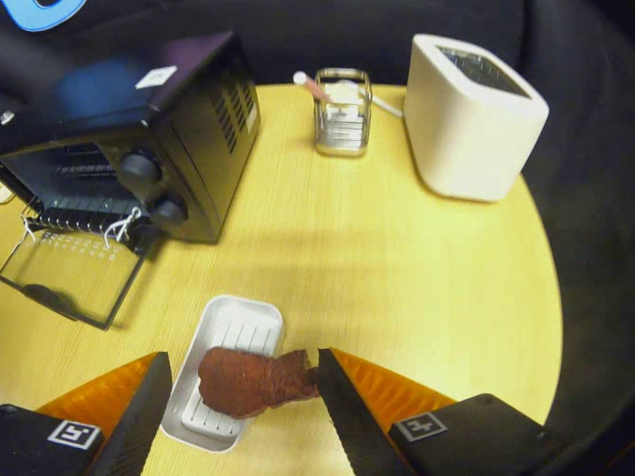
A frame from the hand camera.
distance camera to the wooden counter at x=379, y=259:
12.5 in
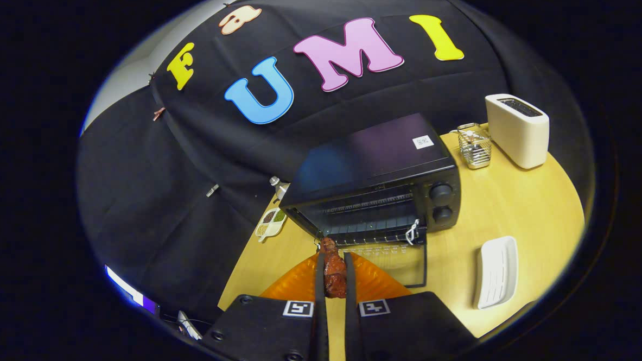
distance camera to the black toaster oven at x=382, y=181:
9.5 in
